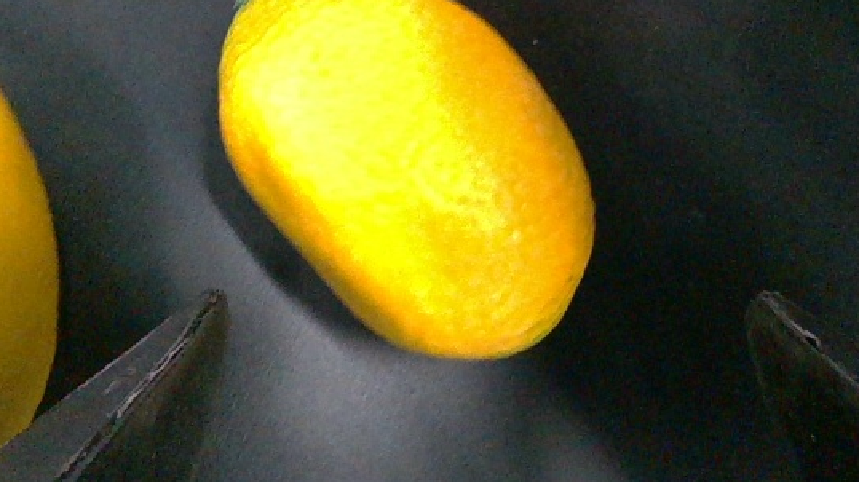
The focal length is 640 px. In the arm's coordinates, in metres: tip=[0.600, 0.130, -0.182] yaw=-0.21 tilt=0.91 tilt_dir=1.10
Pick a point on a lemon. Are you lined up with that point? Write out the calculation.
Lemon: at (393, 136)
Spot straight below the gripper: (481, 314)
Error right in the picture ≈ -0.018 m
Error up in the picture ≈ 0.024 m
Picture right, in the arm's axes = (cos(yaw), sin(yaw)) = (cos(-0.21), sin(-0.21)) = (0.978, -0.208)
Picture up, in the arm's axes = (-sin(yaw), cos(yaw)) = (0.208, 0.978)
Move = error right · picture right + error up · picture up = -0.018 · (0.978, -0.208) + 0.024 · (0.208, 0.978) = (-0.013, 0.027) m
Goal = tip + move = (0.600, 0.130) + (-0.013, 0.027) = (0.587, 0.157) m
Distance to move = √((-0.013)² + 0.027²) = 0.030 m
Lined up (within 0.02 m)? 0.030 ≥ 0.02, so no
